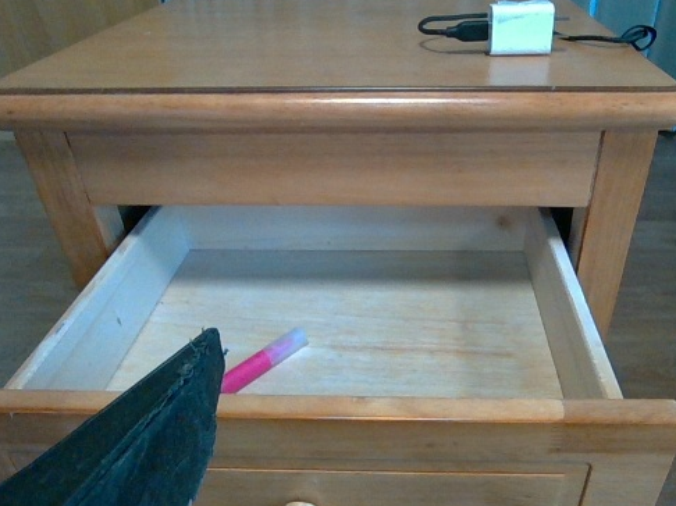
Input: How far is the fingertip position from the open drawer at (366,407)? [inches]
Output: About 6.6 inches from the open drawer at (366,407).
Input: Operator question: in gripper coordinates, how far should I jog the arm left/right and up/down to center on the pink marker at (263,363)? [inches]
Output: Go 4.2 inches left and 8.9 inches down.
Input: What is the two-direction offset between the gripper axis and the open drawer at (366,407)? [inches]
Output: Move 0.9 inches left and 5.2 inches down.
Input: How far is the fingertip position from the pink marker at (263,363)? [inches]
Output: About 13.2 inches from the pink marker at (263,363).
